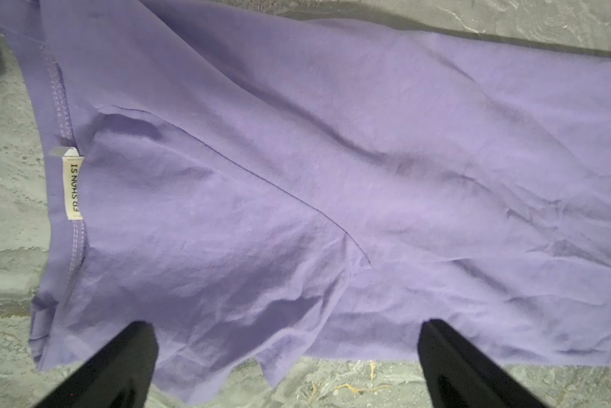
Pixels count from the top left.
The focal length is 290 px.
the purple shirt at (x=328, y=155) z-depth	0.198 m.
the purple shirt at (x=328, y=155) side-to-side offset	0.027 m right.
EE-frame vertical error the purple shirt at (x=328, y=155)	0.010 m up.
